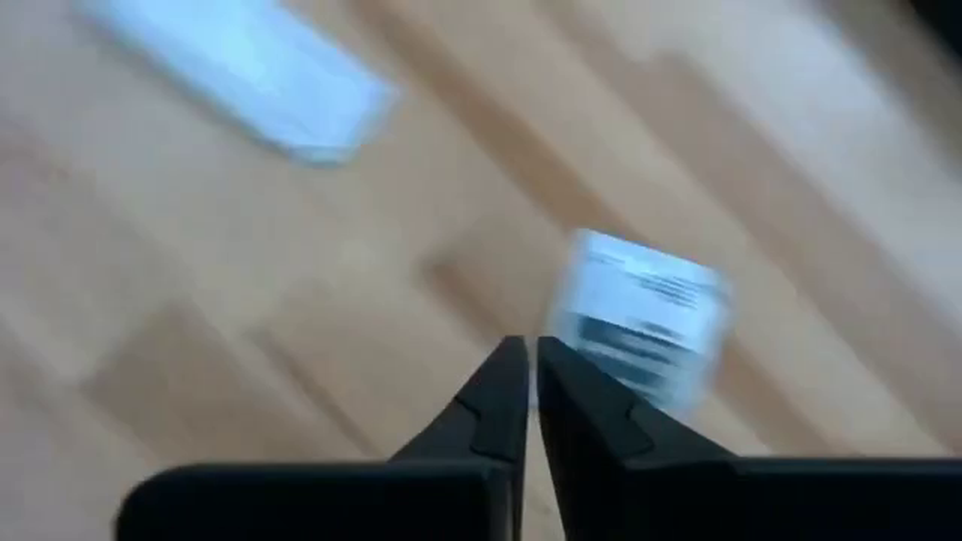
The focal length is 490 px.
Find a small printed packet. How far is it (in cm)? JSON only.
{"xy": [639, 317], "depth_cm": 15.5}
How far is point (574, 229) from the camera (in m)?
0.15
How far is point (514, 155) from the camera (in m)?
0.15
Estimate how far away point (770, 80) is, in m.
0.16
